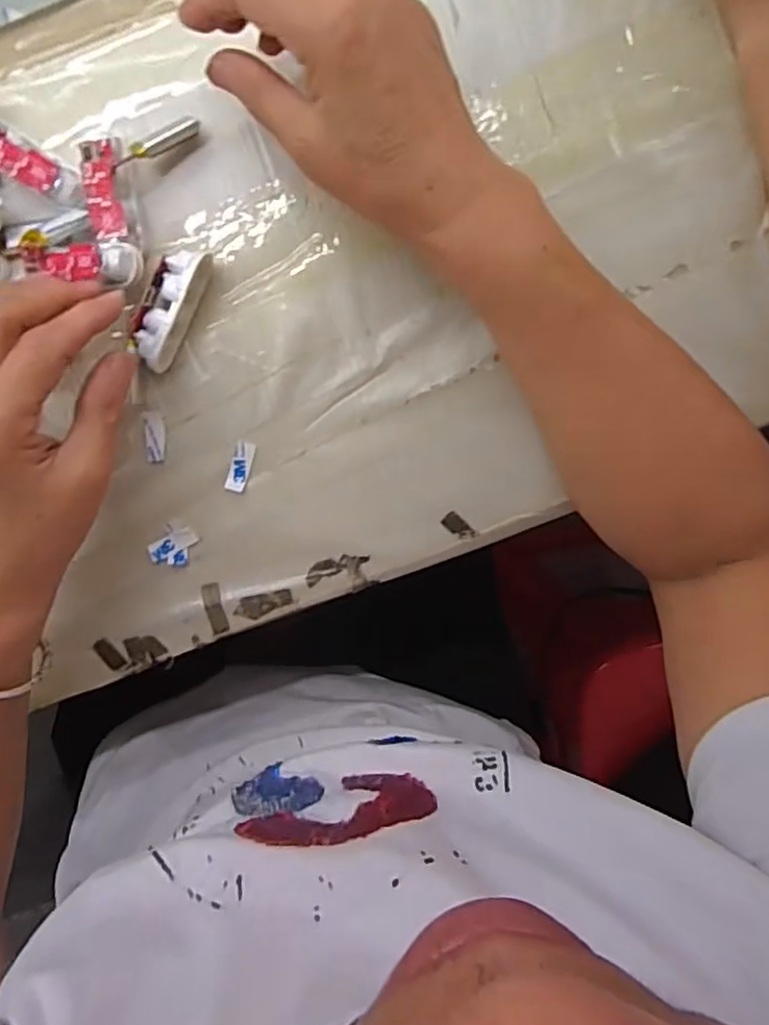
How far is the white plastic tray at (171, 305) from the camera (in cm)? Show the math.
Edges: (202, 252), (150, 371)
Actual span ≈ 6.6 cm
Span in pixels = √((202 - 150)² + (371 - 252)²) = 130 px
Focal length ≈ 630 px
Distance = focal length · actual span / span in pixels = 630 · 6.6 / 130 = 32.0 cm
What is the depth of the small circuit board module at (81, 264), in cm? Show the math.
Edges: (20, 258), (143, 270)
Actual span ≈ 6.0 cm
Span in pixels = √((143 - 20)² + (270 - 258)²) = 124 px
Distance = focal length · actual span / span in pixels = 630 · 6.0 / 124 = 30.5 cm
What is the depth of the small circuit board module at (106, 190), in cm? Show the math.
Edges: (96, 139), (118, 241)
Actual span ≈ 5.1 cm
Span in pixels = √((118 - 96)² + (241 - 139)²) = 104 px
Distance = focal length · actual span / span in pixels = 630 · 5.1 / 104 = 30.9 cm
